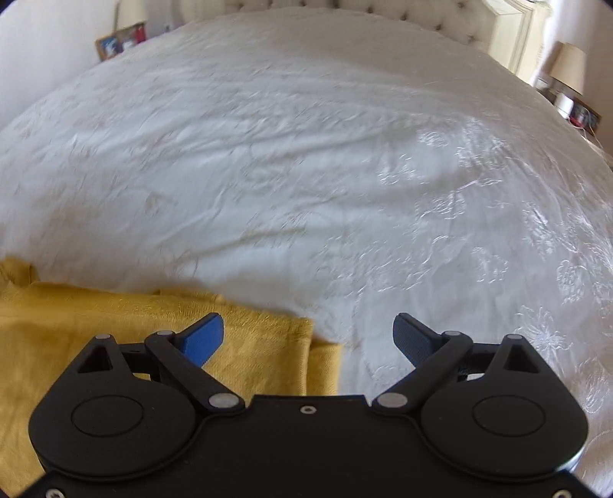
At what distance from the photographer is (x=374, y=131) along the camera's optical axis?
1.212 feet

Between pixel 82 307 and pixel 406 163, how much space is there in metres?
0.37

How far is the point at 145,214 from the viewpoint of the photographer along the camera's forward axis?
0.24 m

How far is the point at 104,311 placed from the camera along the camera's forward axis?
17.6cm

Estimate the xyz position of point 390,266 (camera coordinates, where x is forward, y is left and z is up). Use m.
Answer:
(0.223, -0.064, -0.012)

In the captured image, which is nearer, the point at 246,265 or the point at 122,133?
the point at 246,265

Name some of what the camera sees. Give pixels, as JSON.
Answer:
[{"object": "lamp", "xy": [571, 69]}]

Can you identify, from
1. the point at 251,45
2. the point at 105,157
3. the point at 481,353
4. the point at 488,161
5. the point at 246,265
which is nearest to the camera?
the point at 481,353

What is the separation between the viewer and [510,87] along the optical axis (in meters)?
0.63

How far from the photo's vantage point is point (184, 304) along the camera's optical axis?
180mm

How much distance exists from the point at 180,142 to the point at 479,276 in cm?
37.3

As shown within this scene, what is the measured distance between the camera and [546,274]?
0.718 ft

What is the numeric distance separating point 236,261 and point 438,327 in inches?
6.29

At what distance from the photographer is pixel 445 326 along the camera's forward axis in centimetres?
18.9

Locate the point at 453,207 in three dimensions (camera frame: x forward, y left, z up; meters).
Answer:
(0.275, -0.152, 0.047)

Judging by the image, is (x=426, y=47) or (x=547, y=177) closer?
(x=547, y=177)

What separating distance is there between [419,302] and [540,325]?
0.408 feet

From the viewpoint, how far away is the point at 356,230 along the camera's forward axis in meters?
0.24
